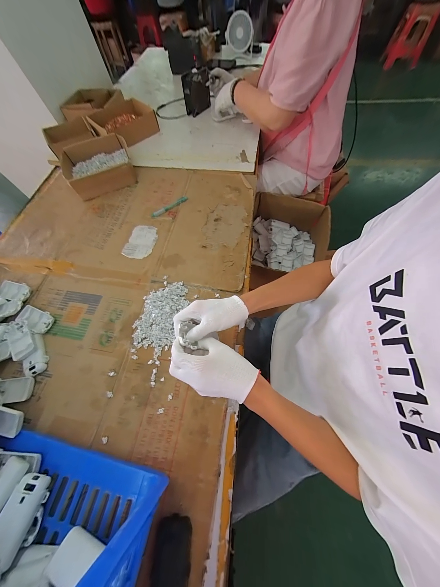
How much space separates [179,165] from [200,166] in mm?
76

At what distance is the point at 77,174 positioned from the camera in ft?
2.139

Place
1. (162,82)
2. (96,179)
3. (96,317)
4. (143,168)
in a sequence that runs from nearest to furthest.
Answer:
(96,317), (96,179), (143,168), (162,82)

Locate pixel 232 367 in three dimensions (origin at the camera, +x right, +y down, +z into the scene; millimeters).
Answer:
(18, 108, 279)

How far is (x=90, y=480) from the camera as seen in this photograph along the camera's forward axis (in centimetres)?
31.0

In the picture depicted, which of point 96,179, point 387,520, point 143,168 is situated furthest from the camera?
point 143,168

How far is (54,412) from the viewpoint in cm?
37.3

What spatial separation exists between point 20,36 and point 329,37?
1.305m

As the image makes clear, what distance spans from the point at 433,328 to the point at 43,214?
3.122 ft

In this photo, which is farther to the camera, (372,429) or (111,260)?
(111,260)

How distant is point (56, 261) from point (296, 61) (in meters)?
0.827

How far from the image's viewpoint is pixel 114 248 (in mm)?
538

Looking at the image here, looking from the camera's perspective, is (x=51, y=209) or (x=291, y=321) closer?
(x=291, y=321)

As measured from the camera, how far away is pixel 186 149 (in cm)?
68.6

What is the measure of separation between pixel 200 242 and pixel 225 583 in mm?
622

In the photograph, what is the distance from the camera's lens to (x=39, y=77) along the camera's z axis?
38.18 inches

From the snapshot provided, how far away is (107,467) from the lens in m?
0.320

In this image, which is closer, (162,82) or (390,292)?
(390,292)

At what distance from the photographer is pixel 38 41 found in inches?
33.90

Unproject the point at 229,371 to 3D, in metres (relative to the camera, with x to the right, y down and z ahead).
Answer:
(0.014, 0.112, 0.274)

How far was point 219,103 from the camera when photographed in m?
0.675

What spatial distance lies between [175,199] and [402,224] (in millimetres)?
565

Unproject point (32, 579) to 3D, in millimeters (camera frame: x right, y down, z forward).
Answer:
(-238, 363, 243)
